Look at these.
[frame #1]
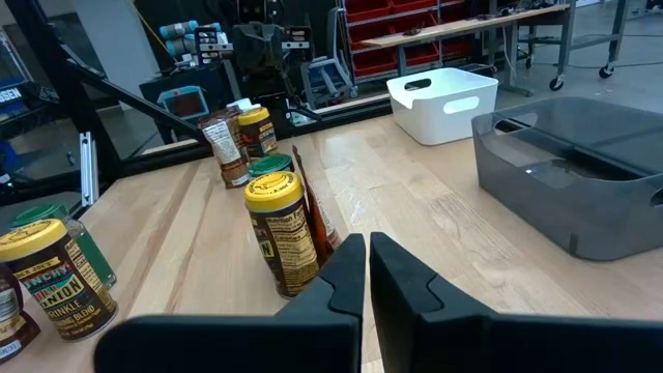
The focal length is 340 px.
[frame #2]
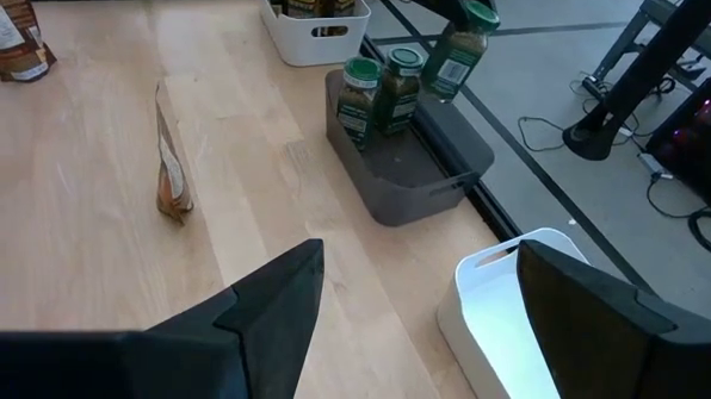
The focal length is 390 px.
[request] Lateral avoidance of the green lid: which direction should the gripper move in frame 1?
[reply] Right.
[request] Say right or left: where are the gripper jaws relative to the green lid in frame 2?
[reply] Left.
